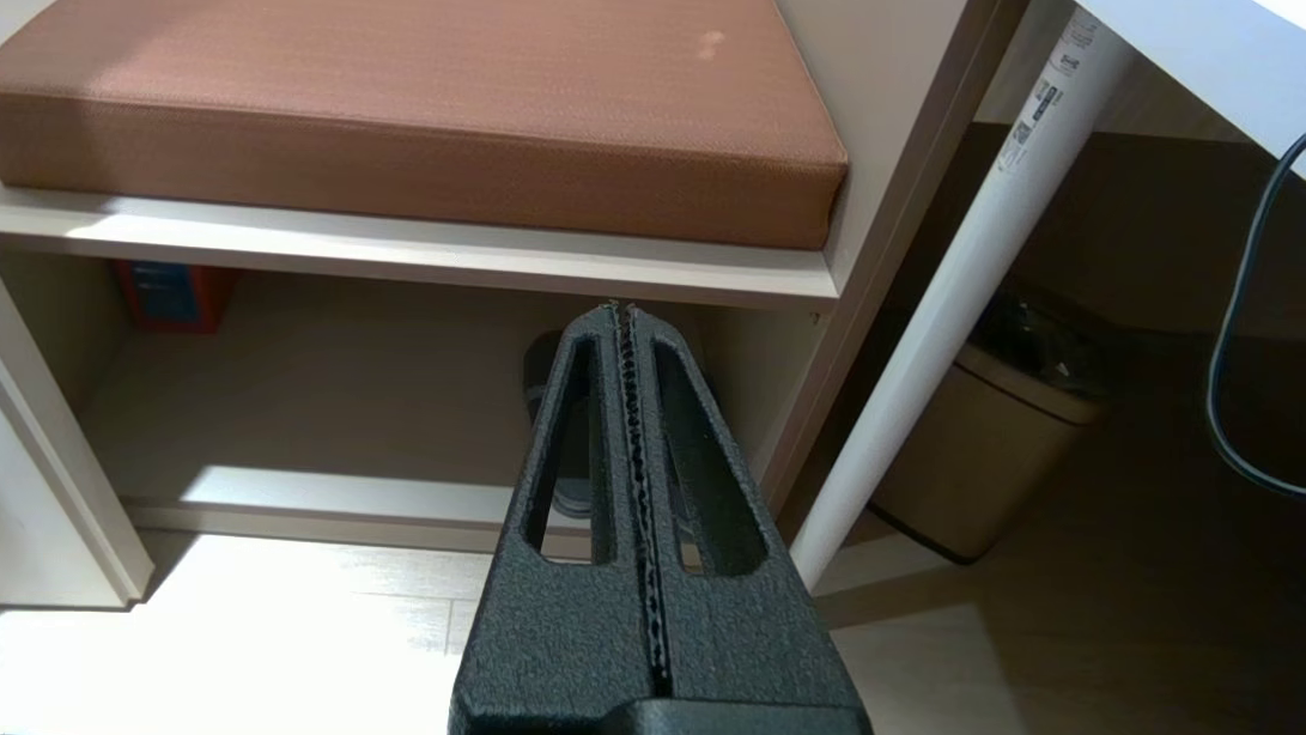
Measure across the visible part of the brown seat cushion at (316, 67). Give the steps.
Real size ~ 65.0 cm
Edge pixels: (6, 43), (824, 108)
Size in the image = sqrt((824 - 6)**2 + (108 - 43)**2) = 821 px
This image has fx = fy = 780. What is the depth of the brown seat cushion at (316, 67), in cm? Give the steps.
Depth = focal length * real size / size in the image = 780 * 65.0 / 821 = 61.8 cm
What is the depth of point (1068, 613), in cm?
88.6
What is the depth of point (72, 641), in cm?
78.7
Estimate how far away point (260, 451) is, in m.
0.893
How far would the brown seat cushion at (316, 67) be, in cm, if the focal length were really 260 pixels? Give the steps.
Depth = focal length * real size / size in the image = 260 * 65.0 / 821 = 20.6 cm
